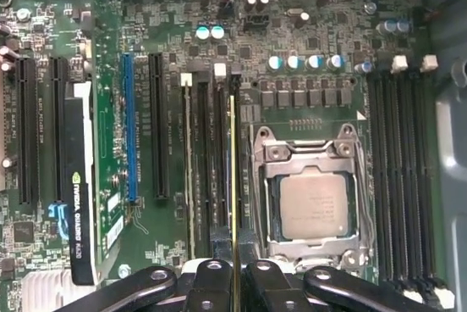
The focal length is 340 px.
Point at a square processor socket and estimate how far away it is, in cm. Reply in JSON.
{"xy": [315, 211], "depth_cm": 21.2}
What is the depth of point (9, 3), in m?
0.212
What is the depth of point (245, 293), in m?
0.113
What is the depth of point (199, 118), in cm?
21.3
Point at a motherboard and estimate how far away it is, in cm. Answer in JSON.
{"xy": [123, 130], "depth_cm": 19.2}
